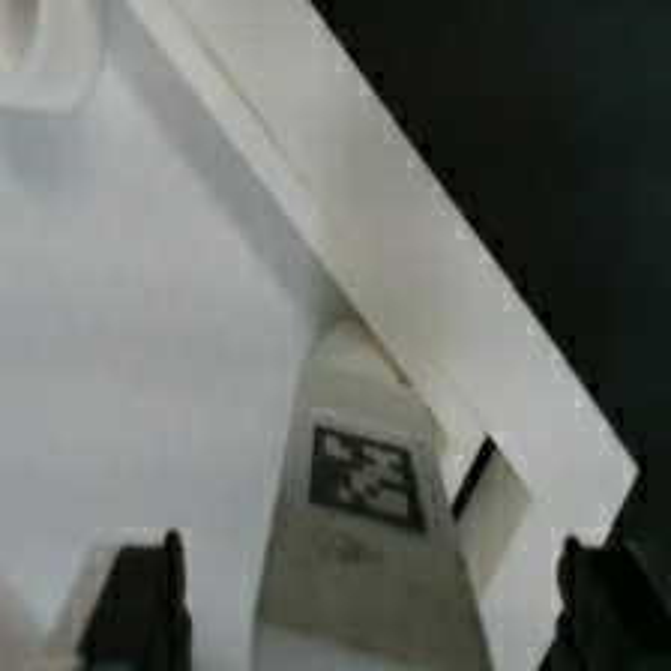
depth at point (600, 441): 0.12 m.
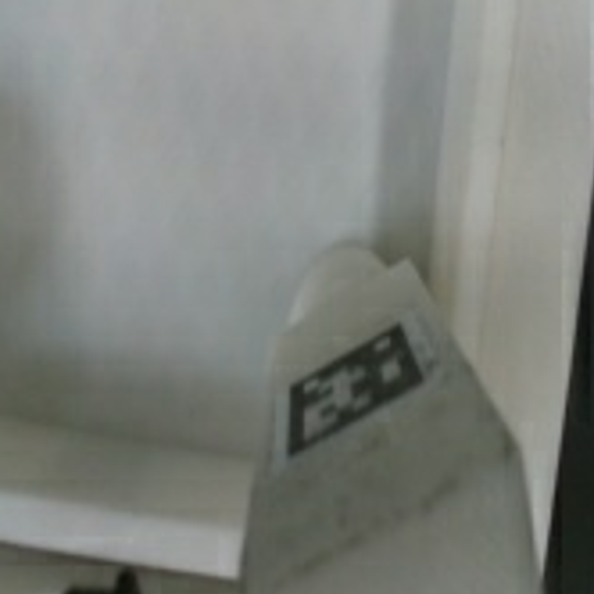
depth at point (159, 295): 0.15 m.
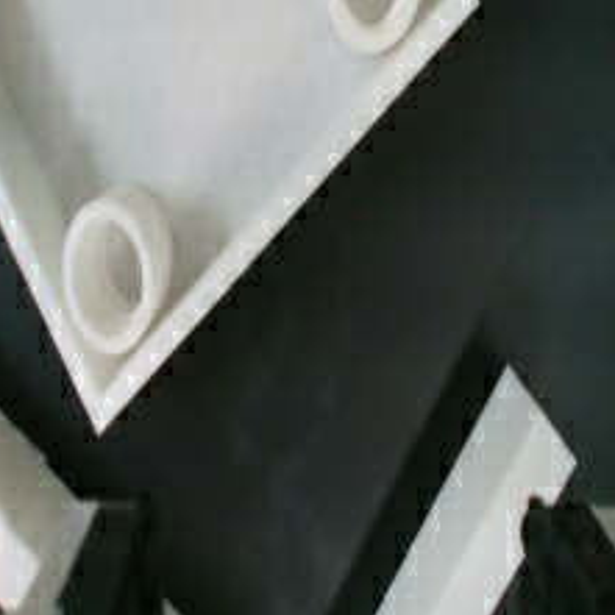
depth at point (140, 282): 0.19 m.
